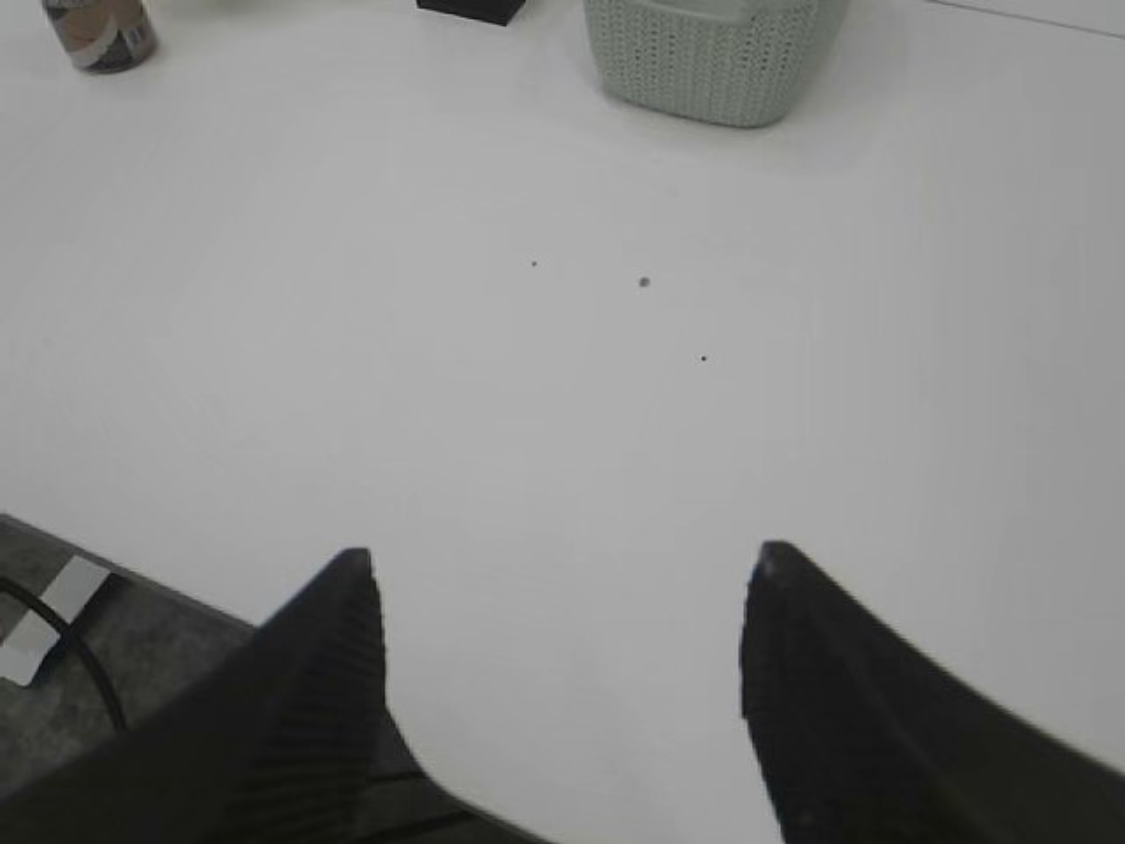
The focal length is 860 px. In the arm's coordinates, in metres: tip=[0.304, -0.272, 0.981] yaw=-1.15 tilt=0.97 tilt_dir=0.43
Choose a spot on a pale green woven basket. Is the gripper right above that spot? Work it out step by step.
Pale green woven basket: at (732, 62)
Going straight down, the gripper lands at: (555, 782)
Offset right in the image ≈ 0.103 m
Offset up in the image ≈ 0.367 m
Image right, in the arm's axes = (cos(yaw), sin(yaw)) = (cos(-1.15), sin(-1.15)) = (0.408, -0.913)
Image up, in the arm's axes = (-sin(yaw), cos(yaw)) = (0.913, 0.408)
Move = offset right * image right + offset up * image up = 0.103 * (0.408, -0.913) + 0.367 * (0.913, 0.408) = (0.377, 0.056) m
New position = tip + move = (0.304, -0.272) + (0.377, 0.056) = (0.681, -0.216) m
Distance to move = sqrt(0.377^2 + 0.056^2) = 0.381 m
Lined up (within 0.02 m)? 0.381 >= 0.02, so no
